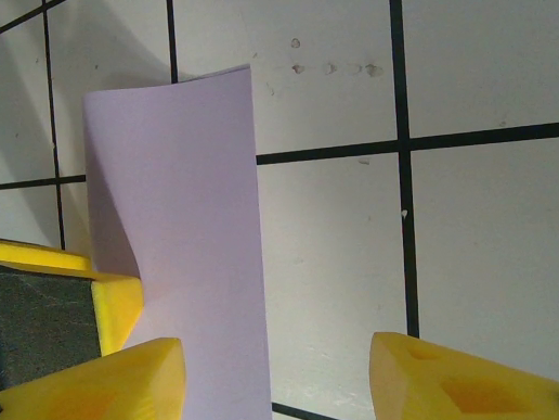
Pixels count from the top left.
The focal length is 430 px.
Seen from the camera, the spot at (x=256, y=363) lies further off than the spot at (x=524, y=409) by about 117 mm.
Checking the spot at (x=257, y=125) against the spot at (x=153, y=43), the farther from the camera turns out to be the spot at (x=153, y=43).
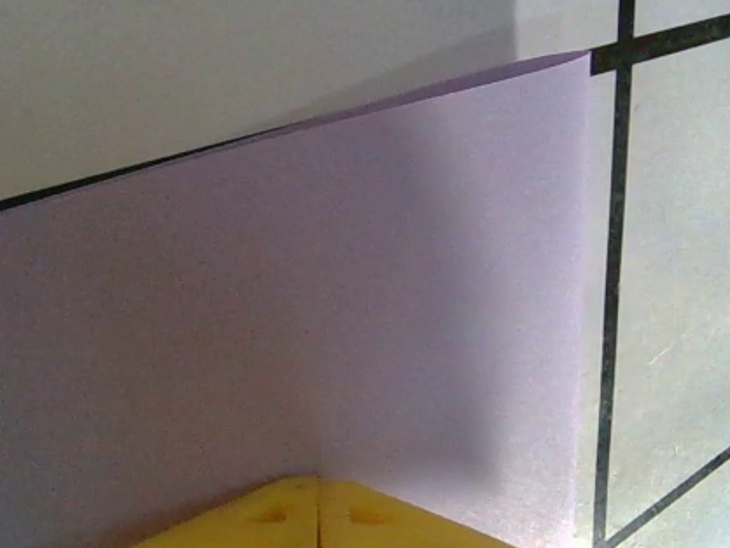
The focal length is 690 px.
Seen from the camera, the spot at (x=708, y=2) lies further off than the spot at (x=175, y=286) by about 43 mm.
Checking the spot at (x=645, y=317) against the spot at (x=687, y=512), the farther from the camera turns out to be the spot at (x=687, y=512).
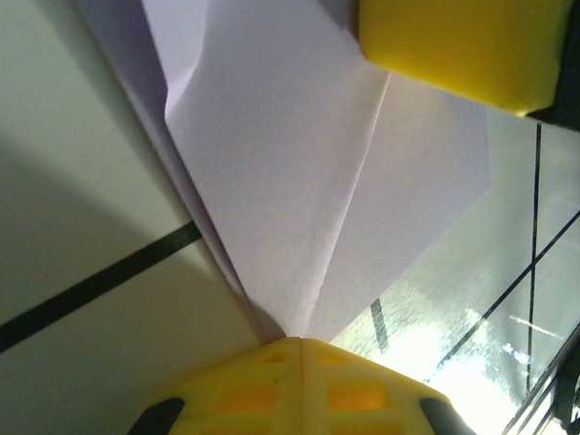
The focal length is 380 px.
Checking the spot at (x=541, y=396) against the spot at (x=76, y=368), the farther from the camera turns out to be the spot at (x=541, y=396).
